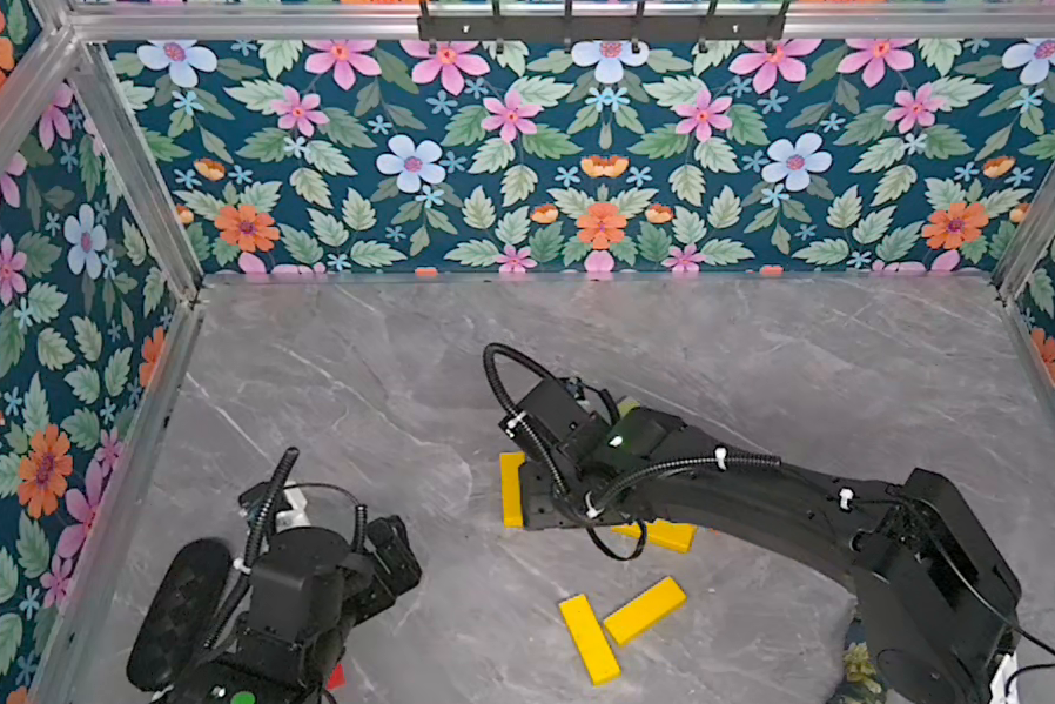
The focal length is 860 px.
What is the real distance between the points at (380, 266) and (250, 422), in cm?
30.2
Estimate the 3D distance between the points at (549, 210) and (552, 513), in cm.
49.5
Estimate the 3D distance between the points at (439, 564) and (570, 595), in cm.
15.0
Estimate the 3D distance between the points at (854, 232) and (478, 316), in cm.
54.2
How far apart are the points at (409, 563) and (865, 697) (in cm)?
45.8
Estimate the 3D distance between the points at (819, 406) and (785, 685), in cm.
36.7
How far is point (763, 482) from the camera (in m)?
0.590
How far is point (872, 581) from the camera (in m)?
0.500
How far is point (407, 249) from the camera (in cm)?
123.0
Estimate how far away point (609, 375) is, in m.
1.126
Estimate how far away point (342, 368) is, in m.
1.131
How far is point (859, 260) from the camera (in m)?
1.251
